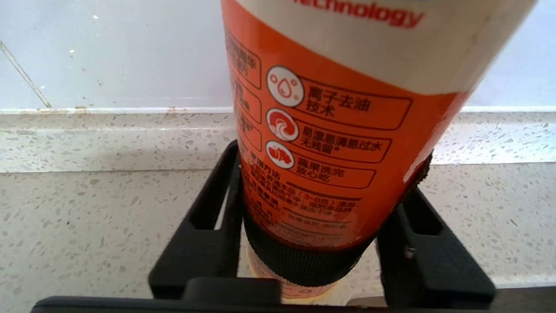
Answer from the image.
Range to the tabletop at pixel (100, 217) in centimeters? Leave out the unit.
18.4
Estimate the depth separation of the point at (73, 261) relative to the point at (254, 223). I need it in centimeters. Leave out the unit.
8.3
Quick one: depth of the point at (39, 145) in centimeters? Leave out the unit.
18.3
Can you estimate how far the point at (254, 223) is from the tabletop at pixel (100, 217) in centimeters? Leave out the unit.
15.1
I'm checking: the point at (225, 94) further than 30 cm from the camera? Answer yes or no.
No.
